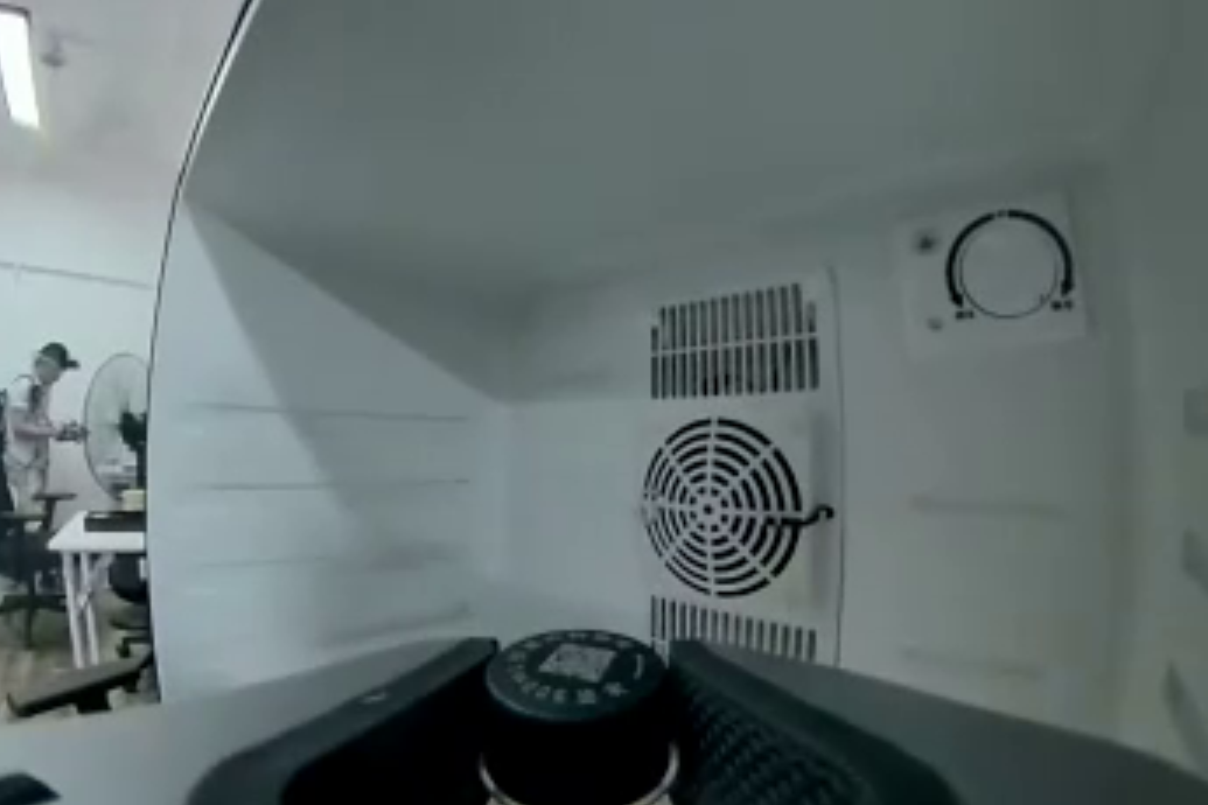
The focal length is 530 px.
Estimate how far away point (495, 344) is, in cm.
35.7
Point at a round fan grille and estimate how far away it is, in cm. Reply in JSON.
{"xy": [730, 498], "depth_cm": 23.5}
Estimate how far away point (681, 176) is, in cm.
19.4
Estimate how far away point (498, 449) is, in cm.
35.4
